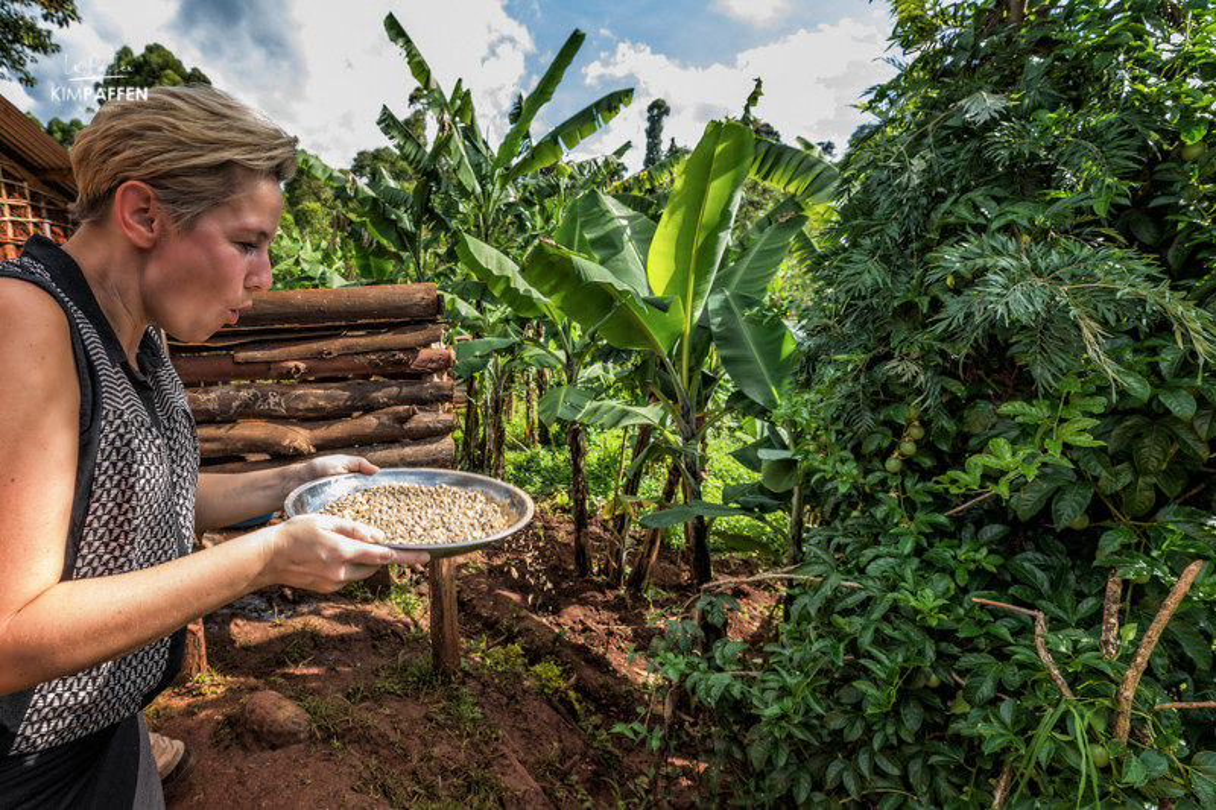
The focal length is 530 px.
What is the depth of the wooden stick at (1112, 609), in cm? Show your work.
Endpoints: (1114, 569), (1107, 658)
True size: about 16.0 cm
Size in pixels = sqrt((1114 - 1107)^2 + (658 - 569)^2) = 89 px
Distance = focal length * true size / size in pixels = 530 * 16.0 / 89 = 95.3 cm
